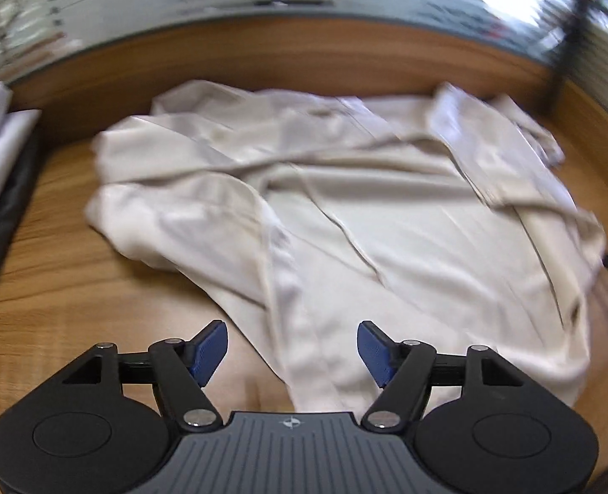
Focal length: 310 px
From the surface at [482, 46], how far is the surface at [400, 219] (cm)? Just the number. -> 47.0
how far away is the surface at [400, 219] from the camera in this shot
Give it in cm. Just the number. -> 30.4
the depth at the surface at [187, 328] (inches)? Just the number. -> 8.5
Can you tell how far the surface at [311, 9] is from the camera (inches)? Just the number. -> 13.8
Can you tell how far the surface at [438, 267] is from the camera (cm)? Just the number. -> 27.5
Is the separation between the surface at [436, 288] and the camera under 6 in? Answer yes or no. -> no
